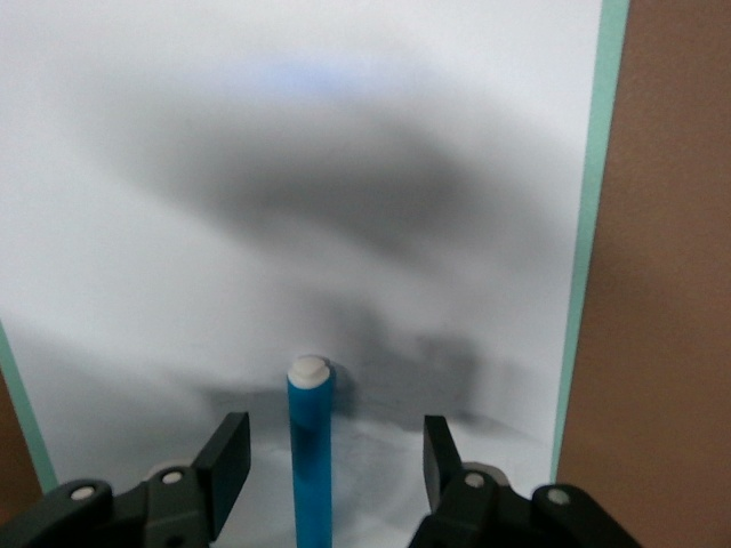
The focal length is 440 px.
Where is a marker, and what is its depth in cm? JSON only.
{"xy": [310, 457], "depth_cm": 16.6}
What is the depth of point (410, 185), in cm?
14.5
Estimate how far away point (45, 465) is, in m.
0.191
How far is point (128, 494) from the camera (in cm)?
11.4
